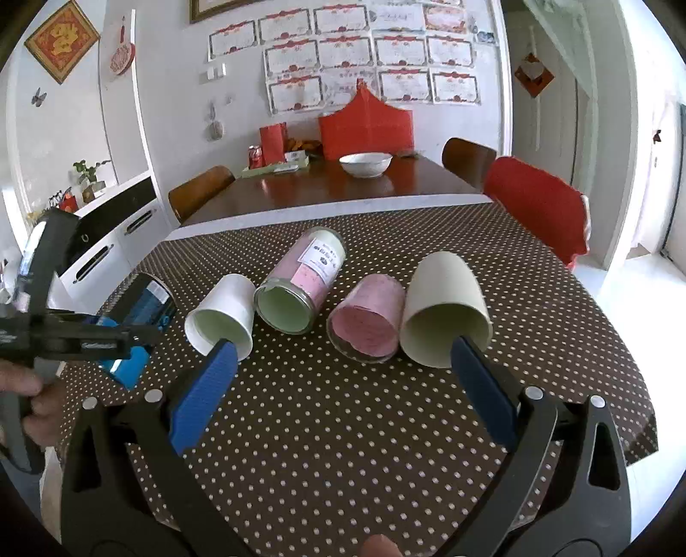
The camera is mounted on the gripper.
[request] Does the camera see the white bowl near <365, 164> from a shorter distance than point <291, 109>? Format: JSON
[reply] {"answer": true}
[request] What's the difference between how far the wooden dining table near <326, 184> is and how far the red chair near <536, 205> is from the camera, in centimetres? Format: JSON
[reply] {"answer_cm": 25.9}
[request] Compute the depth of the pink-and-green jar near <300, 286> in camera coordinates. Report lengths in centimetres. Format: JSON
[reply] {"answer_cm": 25.7}
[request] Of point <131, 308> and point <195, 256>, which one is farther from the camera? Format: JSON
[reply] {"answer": "point <195, 256>"}
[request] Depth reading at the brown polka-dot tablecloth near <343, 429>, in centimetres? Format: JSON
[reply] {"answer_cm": 18.5}
